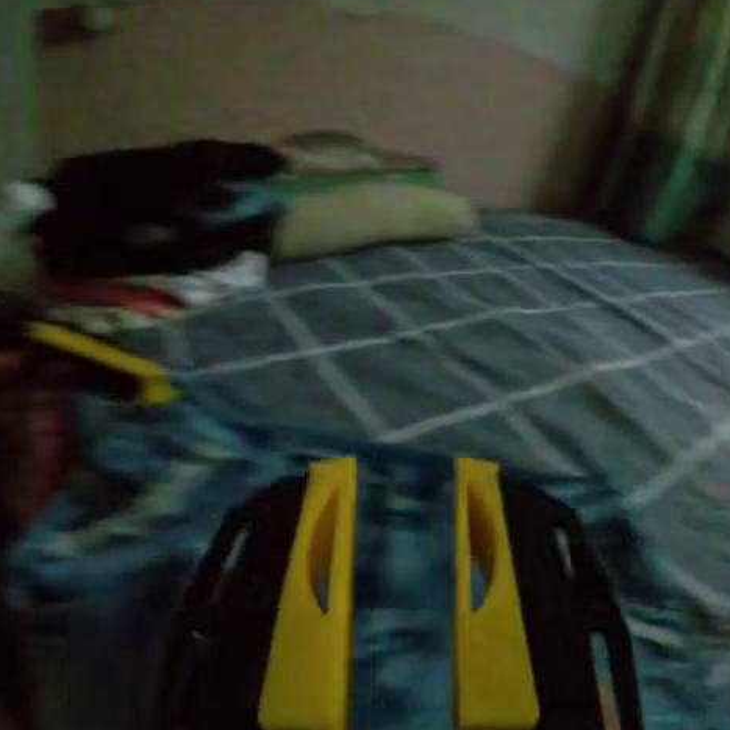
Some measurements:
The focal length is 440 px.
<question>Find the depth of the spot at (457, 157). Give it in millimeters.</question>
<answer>1601 mm</answer>
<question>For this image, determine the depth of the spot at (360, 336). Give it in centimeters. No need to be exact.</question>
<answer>72 cm</answer>
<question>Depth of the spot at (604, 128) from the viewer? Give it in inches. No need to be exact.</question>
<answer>69 in</answer>
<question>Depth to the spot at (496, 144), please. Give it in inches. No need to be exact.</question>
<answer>64 in</answer>
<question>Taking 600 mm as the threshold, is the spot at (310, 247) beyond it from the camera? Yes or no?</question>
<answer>Yes</answer>
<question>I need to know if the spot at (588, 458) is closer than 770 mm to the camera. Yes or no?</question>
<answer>Yes</answer>
